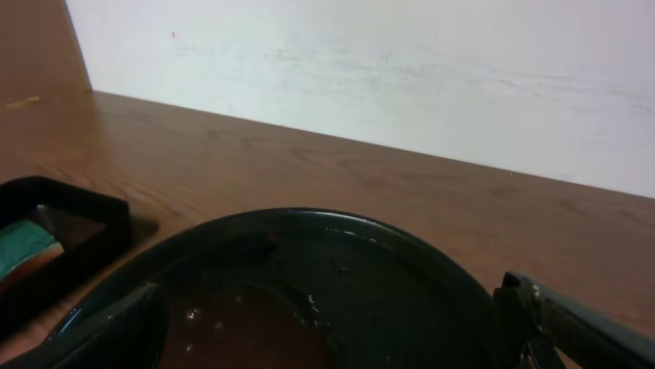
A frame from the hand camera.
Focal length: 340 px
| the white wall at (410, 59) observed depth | 547 mm |
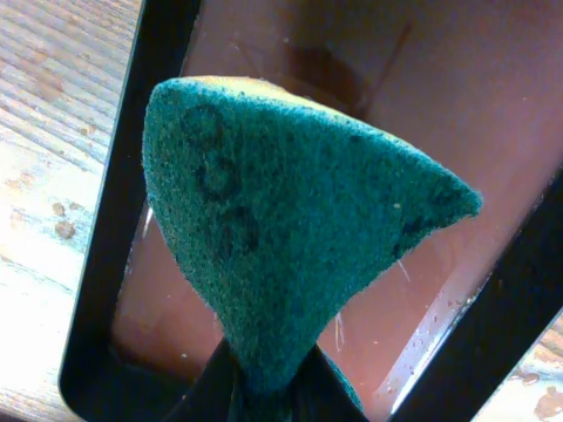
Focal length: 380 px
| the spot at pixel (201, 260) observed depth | 74 mm |
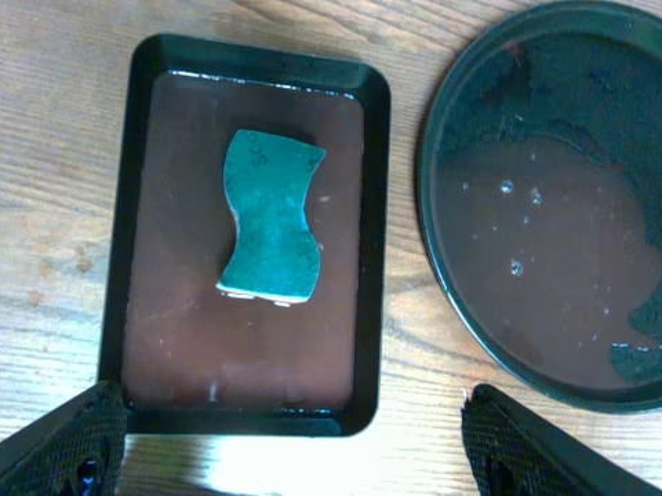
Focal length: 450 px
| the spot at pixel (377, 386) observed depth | 337 mm |
